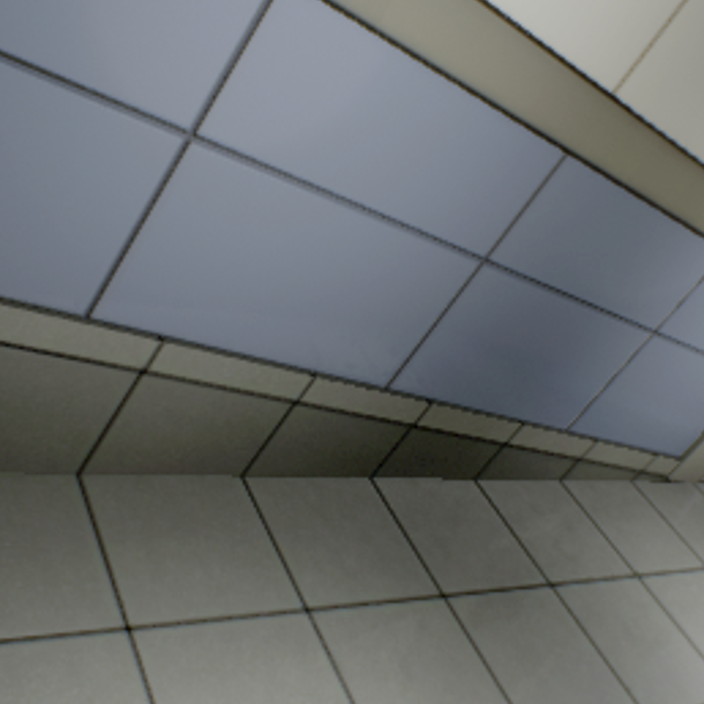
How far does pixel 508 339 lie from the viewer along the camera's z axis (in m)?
2.79

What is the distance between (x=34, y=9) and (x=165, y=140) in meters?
0.36

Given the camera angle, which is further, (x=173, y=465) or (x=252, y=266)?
(x=173, y=465)

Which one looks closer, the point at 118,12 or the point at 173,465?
the point at 118,12

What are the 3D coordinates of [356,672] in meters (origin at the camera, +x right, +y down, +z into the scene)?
(0.01, 0.80, 2.20)

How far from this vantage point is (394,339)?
99.7 inches

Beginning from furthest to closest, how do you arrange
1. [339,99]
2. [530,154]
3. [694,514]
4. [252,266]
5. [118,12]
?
1. [694,514]
2. [530,154]
3. [252,266]
4. [339,99]
5. [118,12]

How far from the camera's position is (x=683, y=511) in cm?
388

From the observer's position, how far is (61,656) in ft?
6.03

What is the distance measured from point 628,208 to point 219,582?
160cm

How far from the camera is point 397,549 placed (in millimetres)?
2677

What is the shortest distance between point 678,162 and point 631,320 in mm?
699

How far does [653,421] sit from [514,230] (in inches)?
60.8

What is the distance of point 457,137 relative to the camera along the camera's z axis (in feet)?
7.01

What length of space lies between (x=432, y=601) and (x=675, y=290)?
1379 millimetres

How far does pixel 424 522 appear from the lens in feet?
9.38

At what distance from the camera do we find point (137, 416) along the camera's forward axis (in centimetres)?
224

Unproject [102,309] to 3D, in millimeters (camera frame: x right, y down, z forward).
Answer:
(-575, -99, 1991)

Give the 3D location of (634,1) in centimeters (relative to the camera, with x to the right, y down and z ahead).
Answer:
(68, -85, 211)

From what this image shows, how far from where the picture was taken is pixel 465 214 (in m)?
2.32

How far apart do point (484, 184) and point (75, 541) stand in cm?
136

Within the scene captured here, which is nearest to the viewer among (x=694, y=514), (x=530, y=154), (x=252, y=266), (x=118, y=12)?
(x=118, y=12)

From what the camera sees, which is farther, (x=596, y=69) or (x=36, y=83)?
(x=596, y=69)
